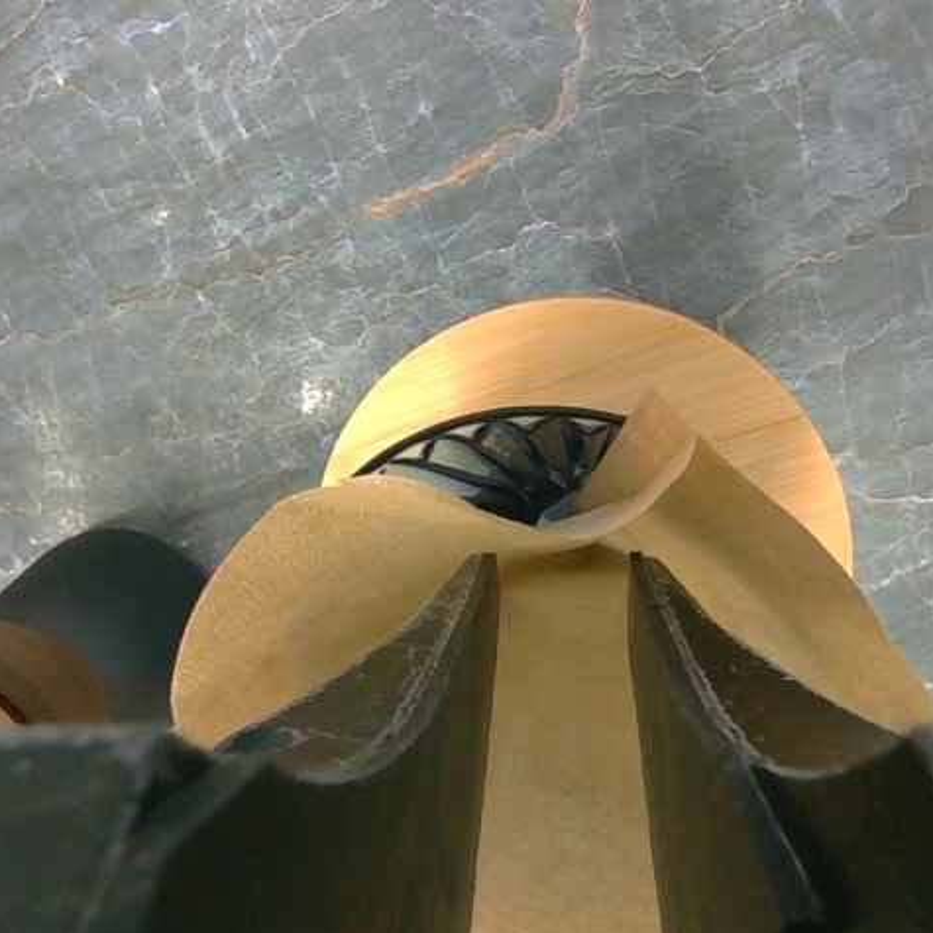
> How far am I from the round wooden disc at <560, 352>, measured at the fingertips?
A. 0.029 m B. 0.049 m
B. 0.049 m
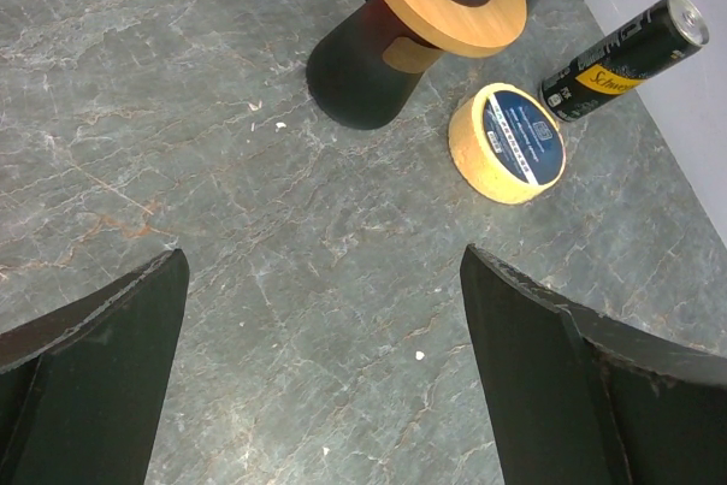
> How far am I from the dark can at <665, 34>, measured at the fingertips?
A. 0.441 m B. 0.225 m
A. 0.441 m
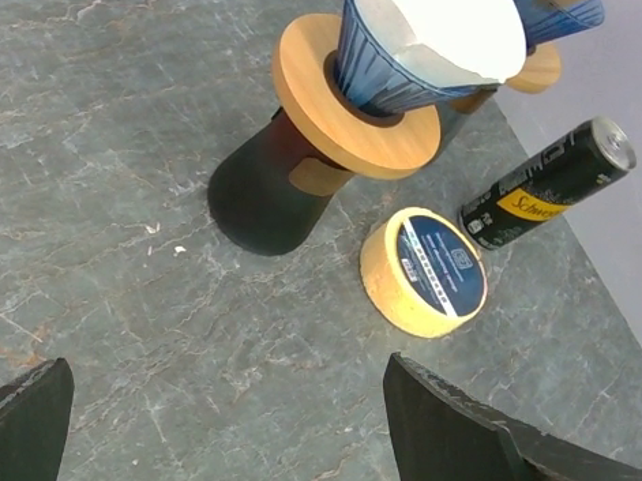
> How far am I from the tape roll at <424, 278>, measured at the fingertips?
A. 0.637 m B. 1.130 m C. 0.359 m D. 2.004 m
C. 0.359 m
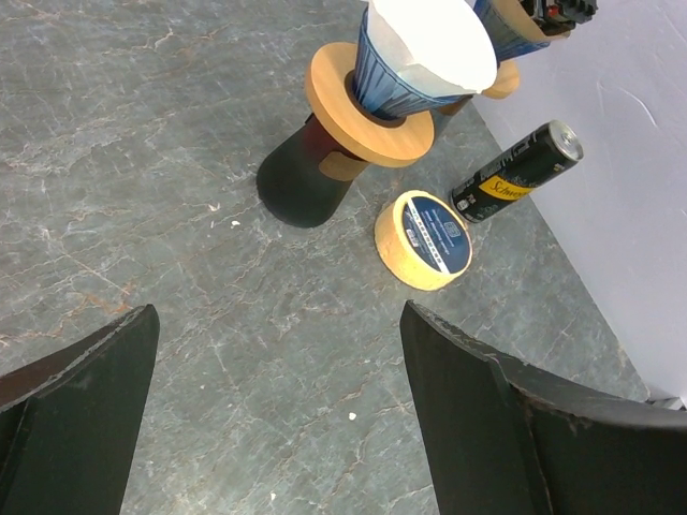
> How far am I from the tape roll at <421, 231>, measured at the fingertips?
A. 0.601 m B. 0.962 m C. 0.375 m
C. 0.375 m
